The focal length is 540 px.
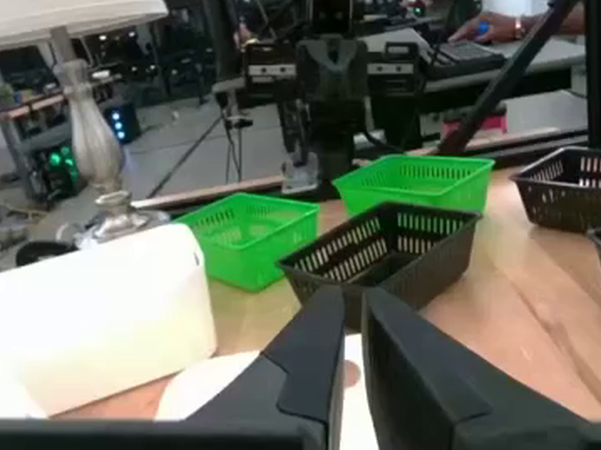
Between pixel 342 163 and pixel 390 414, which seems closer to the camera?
pixel 390 414

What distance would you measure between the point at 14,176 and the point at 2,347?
412.0cm

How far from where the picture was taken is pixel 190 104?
483.5cm

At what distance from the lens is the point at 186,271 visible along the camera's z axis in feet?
1.373

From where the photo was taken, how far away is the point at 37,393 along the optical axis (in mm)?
395

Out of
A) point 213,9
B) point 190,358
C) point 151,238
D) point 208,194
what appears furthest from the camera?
point 213,9

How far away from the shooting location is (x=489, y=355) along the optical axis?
1.225ft

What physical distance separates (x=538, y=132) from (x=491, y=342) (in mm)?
529

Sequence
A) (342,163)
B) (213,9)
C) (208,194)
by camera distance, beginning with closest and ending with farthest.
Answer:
(342,163), (208,194), (213,9)

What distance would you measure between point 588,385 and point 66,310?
41.7cm

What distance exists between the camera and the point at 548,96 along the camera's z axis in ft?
3.523

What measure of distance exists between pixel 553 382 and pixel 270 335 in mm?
219

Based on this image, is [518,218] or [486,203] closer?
[518,218]

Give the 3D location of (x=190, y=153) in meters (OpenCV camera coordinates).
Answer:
(-0.806, -0.524, 3.946)

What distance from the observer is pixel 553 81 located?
1.054 meters

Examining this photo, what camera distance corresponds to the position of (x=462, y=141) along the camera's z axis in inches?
29.87

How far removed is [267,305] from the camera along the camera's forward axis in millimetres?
506

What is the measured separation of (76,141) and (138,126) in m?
4.249

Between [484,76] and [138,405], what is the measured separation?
0.928 m

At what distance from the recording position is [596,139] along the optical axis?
72.4 centimetres

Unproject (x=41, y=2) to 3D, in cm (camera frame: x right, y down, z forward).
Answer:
(-24.7, -21.1, 50.9)

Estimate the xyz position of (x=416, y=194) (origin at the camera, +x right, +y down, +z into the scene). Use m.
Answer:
(0.117, -0.031, 0.553)

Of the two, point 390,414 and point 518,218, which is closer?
point 390,414
